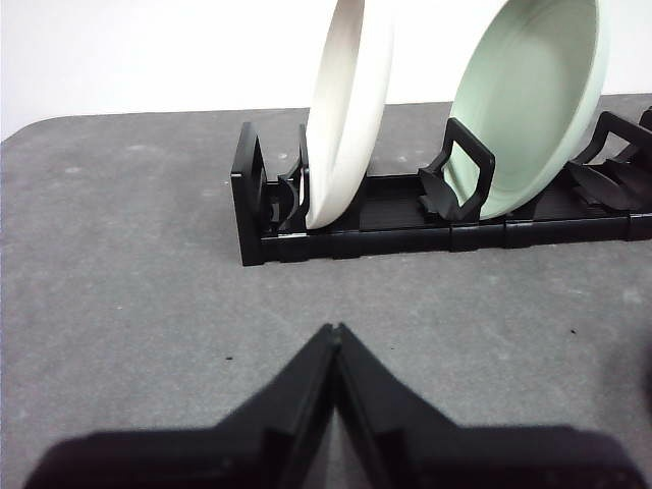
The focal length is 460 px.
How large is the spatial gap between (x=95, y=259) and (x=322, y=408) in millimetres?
332

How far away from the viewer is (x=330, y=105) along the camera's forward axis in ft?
1.395

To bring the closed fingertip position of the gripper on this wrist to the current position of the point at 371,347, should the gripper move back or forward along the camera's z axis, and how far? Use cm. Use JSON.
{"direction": "forward", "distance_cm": 16.5}

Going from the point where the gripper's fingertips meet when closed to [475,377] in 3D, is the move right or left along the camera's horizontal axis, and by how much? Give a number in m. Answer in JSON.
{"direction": "right", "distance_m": 0.081}

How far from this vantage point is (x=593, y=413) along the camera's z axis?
0.248 meters

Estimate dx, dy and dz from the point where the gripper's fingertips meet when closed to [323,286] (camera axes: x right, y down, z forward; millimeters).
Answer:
(-8, 1, 217)

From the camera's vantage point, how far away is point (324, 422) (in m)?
0.104

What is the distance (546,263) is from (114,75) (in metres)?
0.630

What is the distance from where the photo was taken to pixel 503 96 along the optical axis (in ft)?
1.365

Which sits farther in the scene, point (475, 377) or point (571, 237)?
point (571, 237)

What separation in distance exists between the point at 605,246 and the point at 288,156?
34.4cm

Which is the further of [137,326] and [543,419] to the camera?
[137,326]

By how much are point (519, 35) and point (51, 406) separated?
0.441 metres

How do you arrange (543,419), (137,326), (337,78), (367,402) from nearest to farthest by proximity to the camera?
(367,402)
(543,419)
(137,326)
(337,78)

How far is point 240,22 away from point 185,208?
1.133 ft

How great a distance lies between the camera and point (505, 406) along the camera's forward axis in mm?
252

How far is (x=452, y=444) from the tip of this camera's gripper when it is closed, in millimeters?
70

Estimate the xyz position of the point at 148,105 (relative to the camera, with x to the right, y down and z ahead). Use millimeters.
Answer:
(-279, -211, 699)

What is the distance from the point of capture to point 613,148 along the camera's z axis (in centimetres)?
56.2

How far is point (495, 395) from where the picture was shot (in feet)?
0.845

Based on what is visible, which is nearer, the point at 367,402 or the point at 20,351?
the point at 367,402

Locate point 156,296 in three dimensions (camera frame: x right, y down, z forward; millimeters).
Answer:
(-127, 37, 332)

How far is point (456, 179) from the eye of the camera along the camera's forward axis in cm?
44.6

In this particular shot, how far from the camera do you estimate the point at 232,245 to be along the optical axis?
0.389 m

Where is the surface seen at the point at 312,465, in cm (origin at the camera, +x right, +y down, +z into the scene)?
(-0.4, 4.3, 9.1)

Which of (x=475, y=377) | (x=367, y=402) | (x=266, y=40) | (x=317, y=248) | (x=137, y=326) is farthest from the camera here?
(x=266, y=40)

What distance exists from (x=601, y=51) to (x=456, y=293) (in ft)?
0.581
